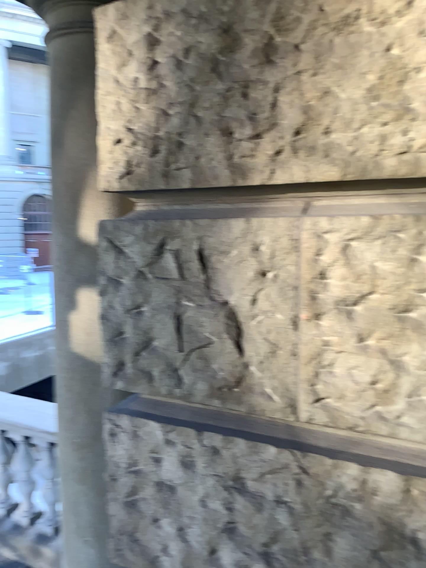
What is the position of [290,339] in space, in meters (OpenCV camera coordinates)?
(0.17, 0.13, 1.01)

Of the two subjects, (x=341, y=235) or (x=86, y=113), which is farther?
(x=86, y=113)

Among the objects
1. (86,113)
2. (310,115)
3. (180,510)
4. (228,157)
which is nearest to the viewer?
(310,115)

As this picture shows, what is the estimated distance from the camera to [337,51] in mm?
916

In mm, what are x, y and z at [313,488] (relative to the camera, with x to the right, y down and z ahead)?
(219, 458, 1024)

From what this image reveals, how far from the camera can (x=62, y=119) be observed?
1.72 m

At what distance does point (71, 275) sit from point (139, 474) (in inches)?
32.4

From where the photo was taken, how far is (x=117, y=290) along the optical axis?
3.90 feet

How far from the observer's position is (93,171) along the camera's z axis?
1679 mm

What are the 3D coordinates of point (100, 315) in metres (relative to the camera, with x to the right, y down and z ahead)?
(-0.29, 0.10, 1.23)

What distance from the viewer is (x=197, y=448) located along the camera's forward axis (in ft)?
3.75

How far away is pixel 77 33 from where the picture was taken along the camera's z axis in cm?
165

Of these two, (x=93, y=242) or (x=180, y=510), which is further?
(x=93, y=242)

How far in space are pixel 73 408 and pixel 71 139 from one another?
1010 mm

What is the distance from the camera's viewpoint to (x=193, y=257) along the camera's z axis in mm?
1101

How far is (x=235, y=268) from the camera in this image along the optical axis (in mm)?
1045

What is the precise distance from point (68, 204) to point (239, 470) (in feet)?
3.73

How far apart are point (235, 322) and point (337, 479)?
40cm

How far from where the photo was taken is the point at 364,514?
0.99 meters

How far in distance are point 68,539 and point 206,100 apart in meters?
1.76

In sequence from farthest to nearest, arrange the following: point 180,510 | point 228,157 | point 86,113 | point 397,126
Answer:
point 86,113 → point 180,510 → point 228,157 → point 397,126

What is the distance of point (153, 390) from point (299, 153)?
67 centimetres

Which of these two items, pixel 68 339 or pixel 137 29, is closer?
pixel 137 29
